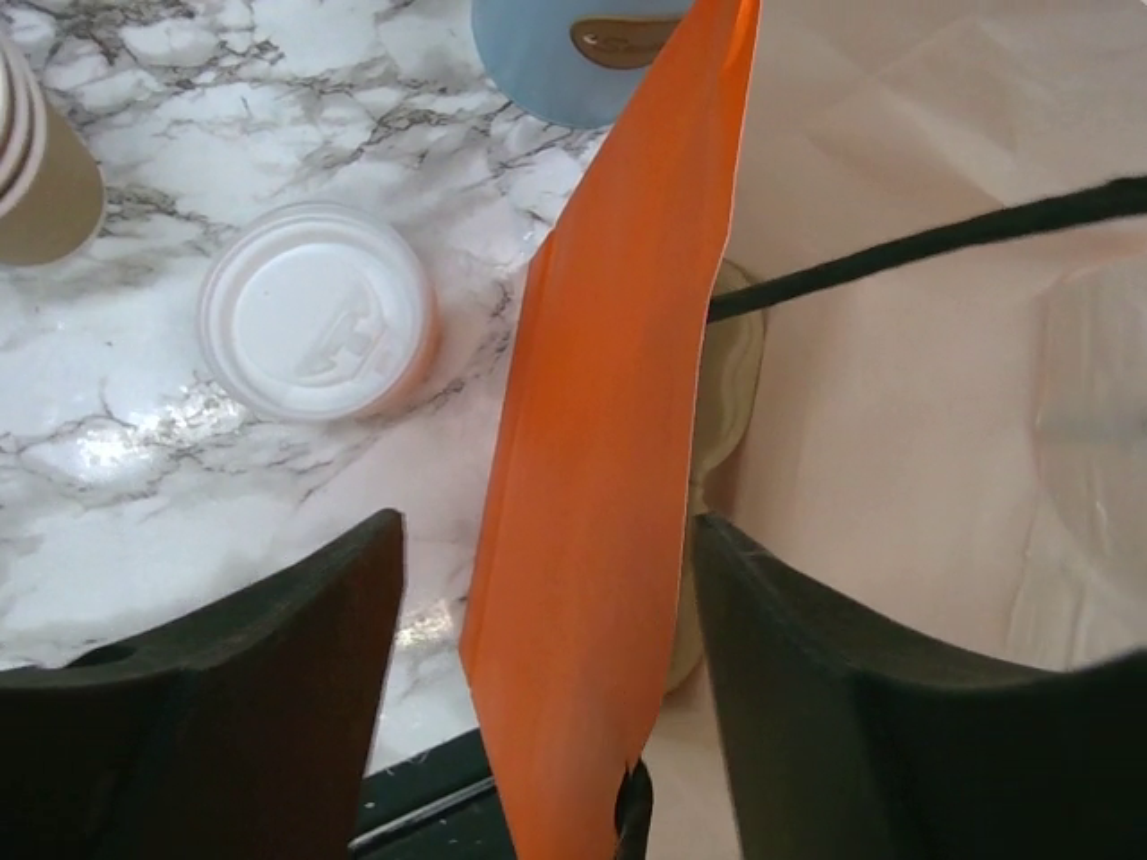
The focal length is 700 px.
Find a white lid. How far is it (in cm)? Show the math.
Location: (316, 303)
Opposite edges: (199, 312), (434, 312)
Apparent size = 434 - 199 = 235 px
Real size ≈ 9.5 cm
Depth = focal length · real size / apparent size = 700 · 9.5 / 235 = 28.3 cm
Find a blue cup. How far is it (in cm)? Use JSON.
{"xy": [570, 61], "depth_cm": 31.3}
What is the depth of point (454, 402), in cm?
36.1
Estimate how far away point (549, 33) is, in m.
0.300
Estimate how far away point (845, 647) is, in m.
0.078
